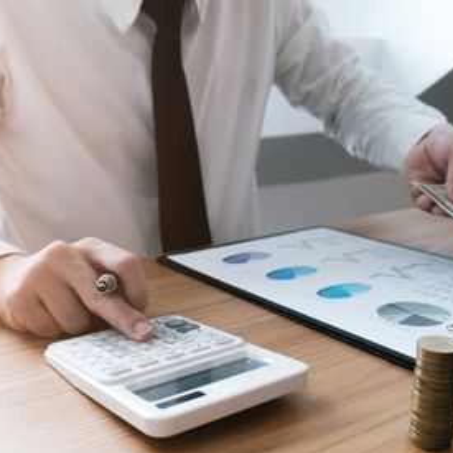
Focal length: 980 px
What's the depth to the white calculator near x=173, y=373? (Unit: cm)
around 58.5 cm
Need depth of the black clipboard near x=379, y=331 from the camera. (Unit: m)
around 0.663 m
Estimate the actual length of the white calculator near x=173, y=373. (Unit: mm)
around 156 mm
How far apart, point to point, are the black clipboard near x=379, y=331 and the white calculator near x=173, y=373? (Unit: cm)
around 15.7 cm
